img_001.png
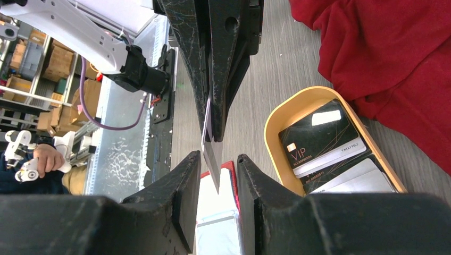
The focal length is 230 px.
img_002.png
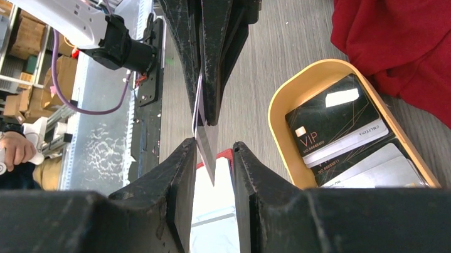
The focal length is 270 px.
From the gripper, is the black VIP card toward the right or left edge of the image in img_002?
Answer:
right
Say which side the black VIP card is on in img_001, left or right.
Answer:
right
